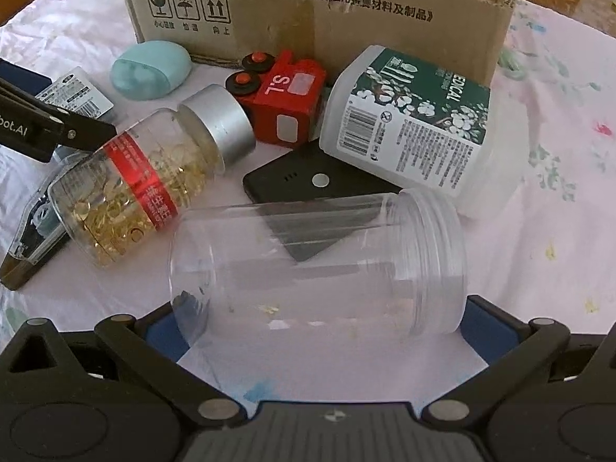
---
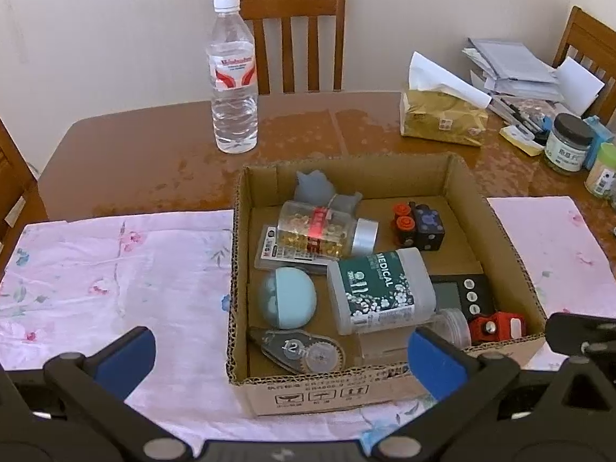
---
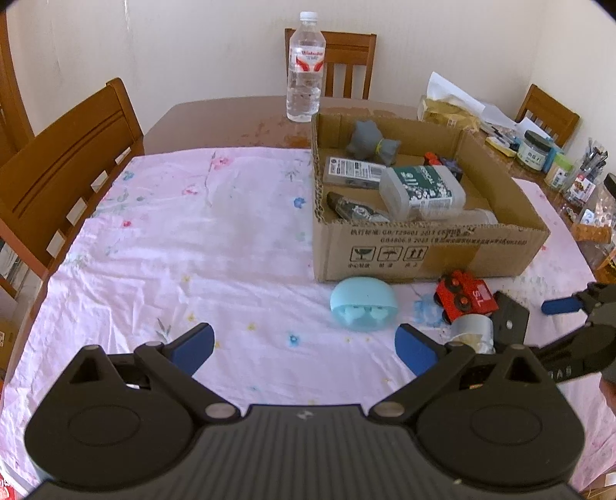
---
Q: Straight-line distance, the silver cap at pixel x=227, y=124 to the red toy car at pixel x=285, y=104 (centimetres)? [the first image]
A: It's about 3.2 cm.
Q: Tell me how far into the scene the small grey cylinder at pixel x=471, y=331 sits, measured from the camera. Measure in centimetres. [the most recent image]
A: Somewhere near 19.6 cm.
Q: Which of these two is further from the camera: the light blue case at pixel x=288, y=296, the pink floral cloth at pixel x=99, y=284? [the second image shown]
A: The pink floral cloth is the farther one.
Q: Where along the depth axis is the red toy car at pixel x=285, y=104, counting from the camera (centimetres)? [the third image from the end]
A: Roughly 18.1 cm.
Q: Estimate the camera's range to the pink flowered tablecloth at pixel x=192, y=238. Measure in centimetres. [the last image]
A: 29.5 cm, roughly.
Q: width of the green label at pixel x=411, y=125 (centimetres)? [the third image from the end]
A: Close to 5.5 cm.
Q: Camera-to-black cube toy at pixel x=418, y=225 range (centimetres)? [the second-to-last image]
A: I'd estimate 39.2 cm.
